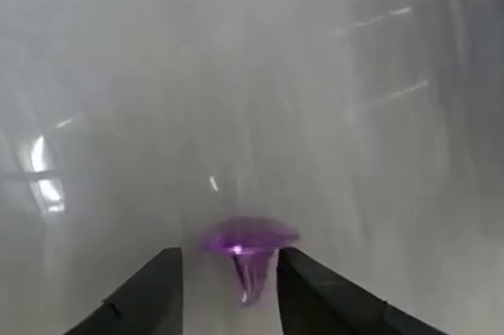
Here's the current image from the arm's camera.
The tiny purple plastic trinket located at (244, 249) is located 6 millimetres from the end effector's fingertips.
